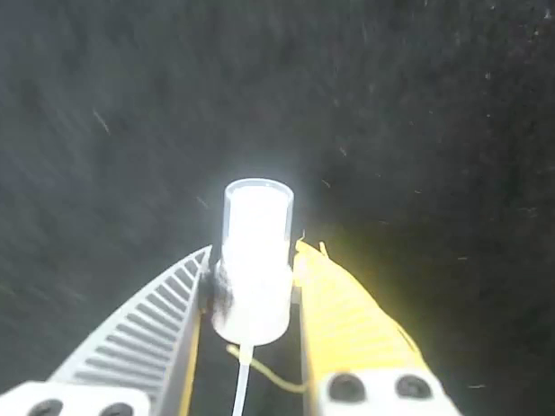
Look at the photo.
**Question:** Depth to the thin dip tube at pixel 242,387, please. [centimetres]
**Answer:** Looks like 17.0 cm.

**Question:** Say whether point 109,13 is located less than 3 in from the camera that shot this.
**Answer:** no

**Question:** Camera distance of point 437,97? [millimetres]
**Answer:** Roughly 147 mm.

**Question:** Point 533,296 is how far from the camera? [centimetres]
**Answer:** Around 16.2 cm.

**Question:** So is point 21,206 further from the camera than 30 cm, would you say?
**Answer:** no

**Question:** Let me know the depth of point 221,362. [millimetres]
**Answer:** Approximately 170 mm.

